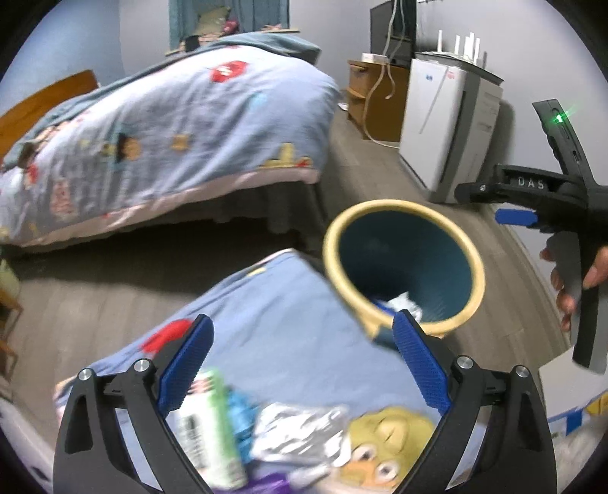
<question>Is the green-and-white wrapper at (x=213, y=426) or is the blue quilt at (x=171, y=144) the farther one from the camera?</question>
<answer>The blue quilt</answer>
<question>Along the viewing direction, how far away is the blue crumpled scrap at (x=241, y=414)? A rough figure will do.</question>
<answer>181 mm</answer>
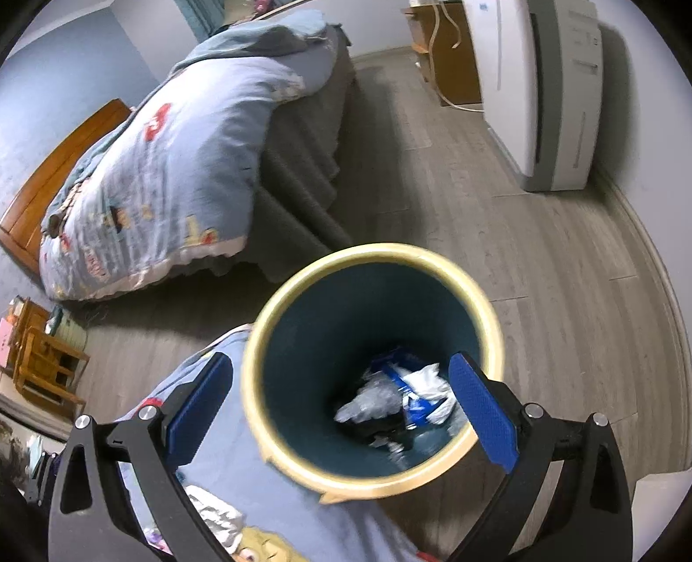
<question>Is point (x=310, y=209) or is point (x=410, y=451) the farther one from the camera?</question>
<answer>Point (x=310, y=209)</answer>
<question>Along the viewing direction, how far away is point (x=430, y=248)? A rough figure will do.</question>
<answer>595 mm</answer>
